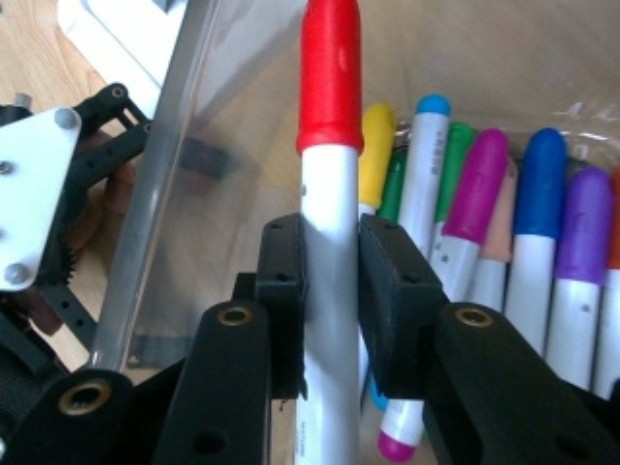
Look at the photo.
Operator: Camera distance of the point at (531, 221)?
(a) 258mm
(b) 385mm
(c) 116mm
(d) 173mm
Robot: (d)
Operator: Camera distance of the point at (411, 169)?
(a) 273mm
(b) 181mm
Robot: (b)
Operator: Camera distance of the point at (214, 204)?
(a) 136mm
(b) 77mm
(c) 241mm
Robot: (c)
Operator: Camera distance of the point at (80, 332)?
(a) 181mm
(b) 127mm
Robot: (a)
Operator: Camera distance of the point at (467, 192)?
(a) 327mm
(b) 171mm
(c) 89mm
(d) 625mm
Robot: (b)
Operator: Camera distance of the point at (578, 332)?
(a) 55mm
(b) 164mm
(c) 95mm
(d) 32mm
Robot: (b)
